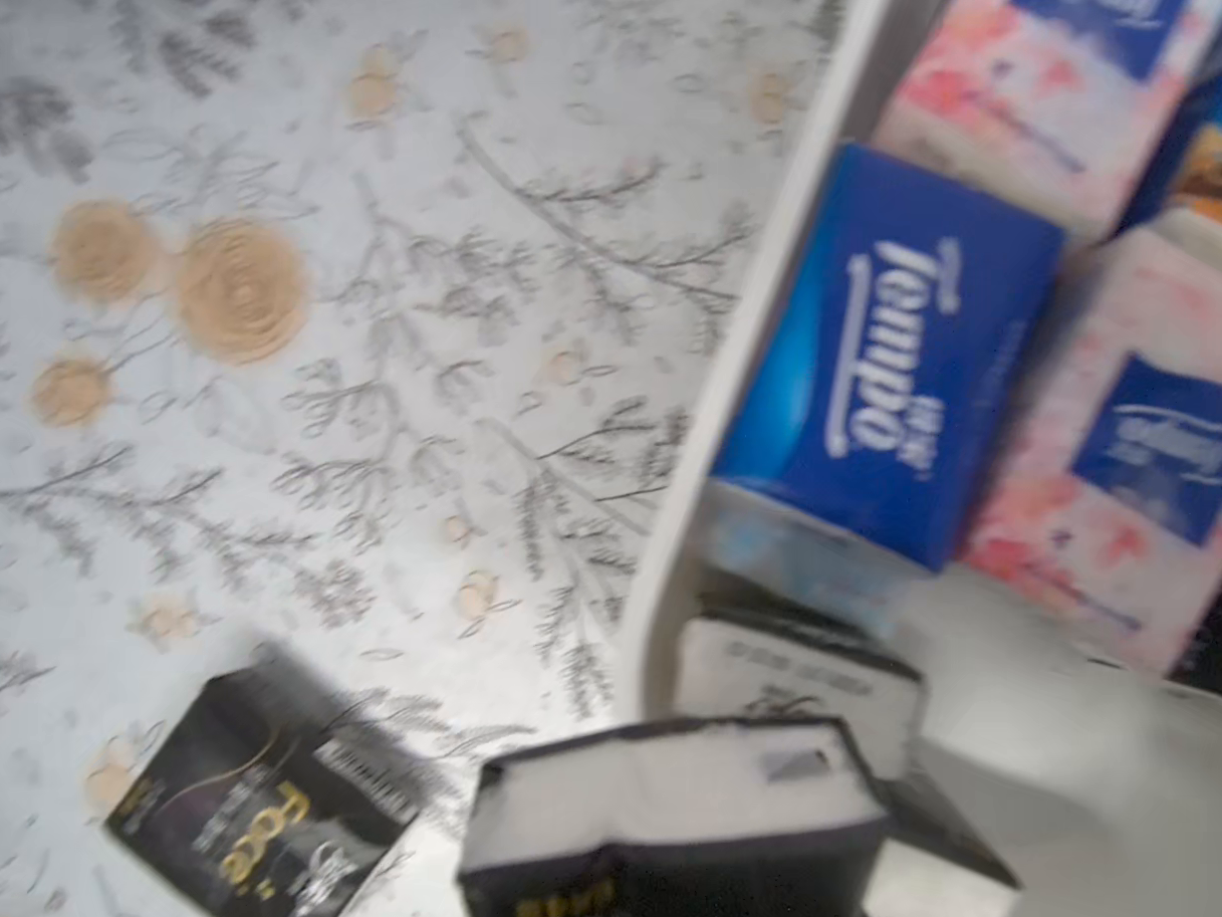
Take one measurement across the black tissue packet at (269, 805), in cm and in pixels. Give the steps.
Actual span: about 6.0 cm
Edges: (172, 732), (365, 879)
Apparent span = sqrt((365 - 172)^2 + (879 - 732)^2) = 243 px
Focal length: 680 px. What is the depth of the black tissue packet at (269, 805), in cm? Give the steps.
Distance = focal length * actual span / apparent span = 680 * 6.0 / 243 = 16.8 cm
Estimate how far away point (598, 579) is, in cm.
19.7
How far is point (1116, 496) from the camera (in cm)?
13.7
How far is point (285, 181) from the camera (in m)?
0.20
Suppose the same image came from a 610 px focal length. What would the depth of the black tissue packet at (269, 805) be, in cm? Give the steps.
Distance = focal length * actual span / apparent span = 610 * 6.0 / 243 = 15.1 cm
